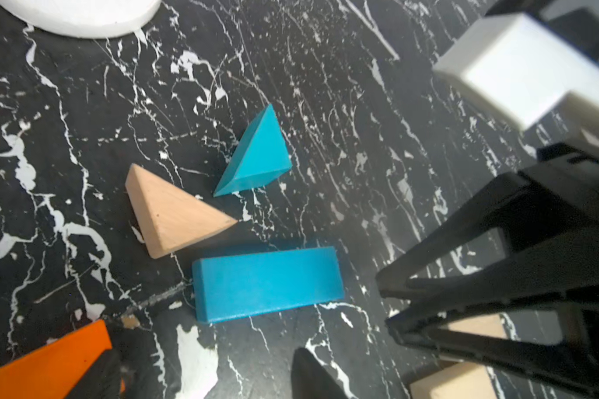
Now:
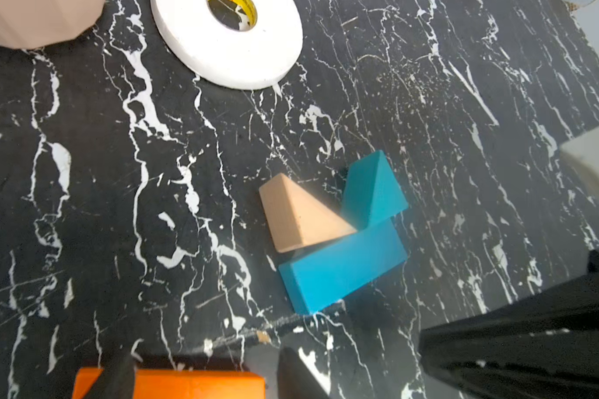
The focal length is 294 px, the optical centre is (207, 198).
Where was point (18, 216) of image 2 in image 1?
out of view
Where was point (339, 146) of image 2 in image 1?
[221, 94]
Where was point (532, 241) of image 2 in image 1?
[436, 171]
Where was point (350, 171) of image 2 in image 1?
[236, 122]
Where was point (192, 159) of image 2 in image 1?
[24, 126]
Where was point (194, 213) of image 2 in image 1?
[29, 190]
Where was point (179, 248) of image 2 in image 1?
[7, 235]
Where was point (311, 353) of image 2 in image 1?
[193, 329]
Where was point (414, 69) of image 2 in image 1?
[307, 7]
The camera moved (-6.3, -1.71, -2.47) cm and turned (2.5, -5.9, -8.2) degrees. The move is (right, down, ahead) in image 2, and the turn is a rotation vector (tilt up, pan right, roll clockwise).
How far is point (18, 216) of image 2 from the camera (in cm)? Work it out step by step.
In image 1: out of view, so can't triangulate
Depth ≈ 14.7 cm
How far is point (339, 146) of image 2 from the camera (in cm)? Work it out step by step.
In image 1: (221, 94)
Lens distortion: small, but non-square pixels can throw off triangulation
Depth ≈ 22.8 cm
